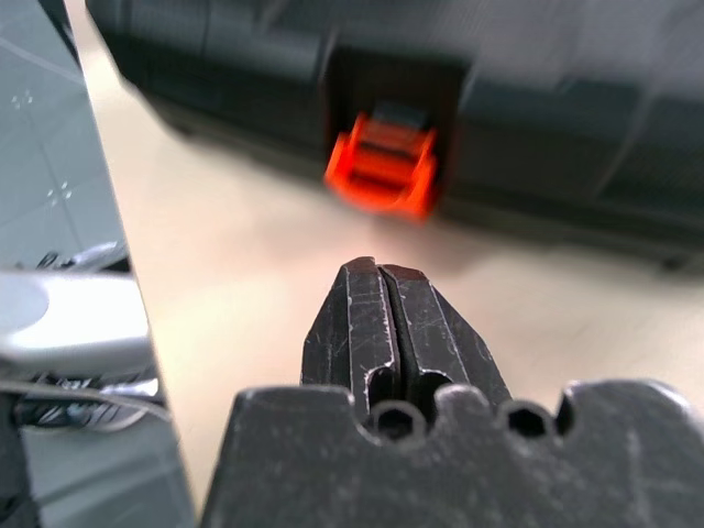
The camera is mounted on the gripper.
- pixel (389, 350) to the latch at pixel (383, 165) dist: 0.077 meters
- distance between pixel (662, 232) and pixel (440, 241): 0.063 meters
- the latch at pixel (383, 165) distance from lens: 0.129 meters
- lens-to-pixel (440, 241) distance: 0.152 meters
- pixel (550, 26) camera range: 0.108 meters
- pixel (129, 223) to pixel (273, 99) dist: 0.085 meters
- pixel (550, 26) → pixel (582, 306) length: 0.081 meters
